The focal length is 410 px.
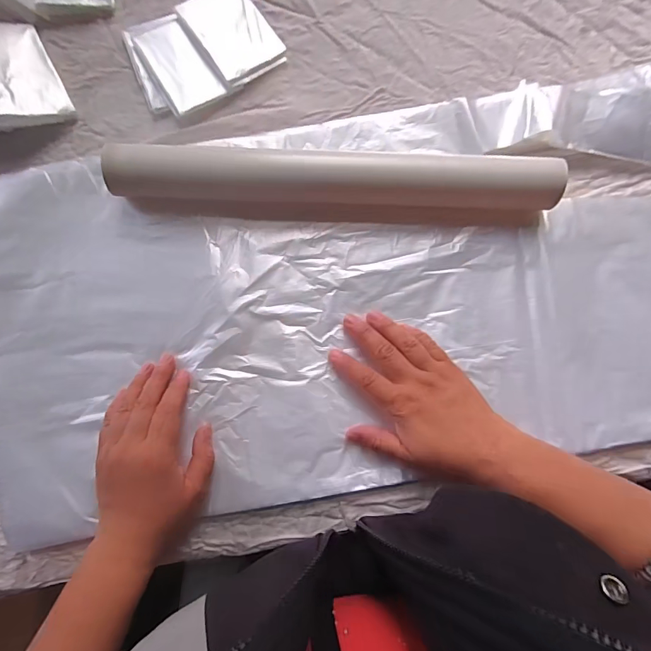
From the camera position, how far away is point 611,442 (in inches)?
13.44

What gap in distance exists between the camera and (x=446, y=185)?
1.227ft

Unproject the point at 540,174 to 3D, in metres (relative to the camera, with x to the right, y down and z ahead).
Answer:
(0.168, -0.116, 0.342)

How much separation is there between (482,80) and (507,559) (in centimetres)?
39.5

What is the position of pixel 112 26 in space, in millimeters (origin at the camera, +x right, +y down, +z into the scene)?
(-196, -270, 397)

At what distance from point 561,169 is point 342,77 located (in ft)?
0.670

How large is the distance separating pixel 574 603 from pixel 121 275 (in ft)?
1.210

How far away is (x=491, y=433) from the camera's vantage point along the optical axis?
0.302 meters

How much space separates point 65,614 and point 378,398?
27.0 cm

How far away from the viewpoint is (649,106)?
1.242 feet

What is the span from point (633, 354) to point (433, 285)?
7.00 inches

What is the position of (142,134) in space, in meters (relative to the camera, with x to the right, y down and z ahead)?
(-0.165, -0.169, 0.381)

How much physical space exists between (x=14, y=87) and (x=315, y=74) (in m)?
0.256

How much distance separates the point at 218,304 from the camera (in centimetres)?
34.8

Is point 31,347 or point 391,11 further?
point 391,11

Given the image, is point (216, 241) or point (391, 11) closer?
point (216, 241)

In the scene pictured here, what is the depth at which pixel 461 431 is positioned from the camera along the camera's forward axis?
301 mm

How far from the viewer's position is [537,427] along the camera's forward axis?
13.50 inches

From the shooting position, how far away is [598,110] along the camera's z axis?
0.379m

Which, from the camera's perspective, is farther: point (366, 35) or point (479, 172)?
point (366, 35)

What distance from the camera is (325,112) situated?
391 millimetres
